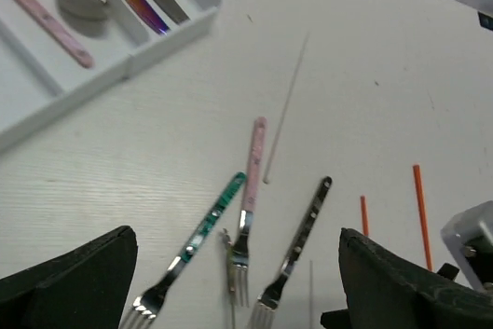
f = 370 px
Prompt: How much more forward travel do the fingers need to be level with the tray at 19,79?
1) 346 millimetres 2) 568 millimetres 3) 211 millimetres
Response: 3

Prompt: With 100 millimetres more along my pointing direction, would I still be short of the small spoon?
1) Yes 2) No
Response: 1

Prompt: How far is the thin handle at 257,144 in front of your fingers, counting only the gripper's forward direction?
1) 117 millimetres 2) 231 millimetres
Response: 2

Prompt: To center the gripper on the small spoon, go left or right?
1) right 2) left
Response: 2

Prompt: Find the left/right offset of the tray relative to the tips of the gripper.
1) right 209 millimetres 2) left 209 millimetres
Response: 2

Prompt: Determine the left-right offset of the thin handle at 257,144 from the fingertips. Use mm. No need to be exact.
Response: Right 13 millimetres.

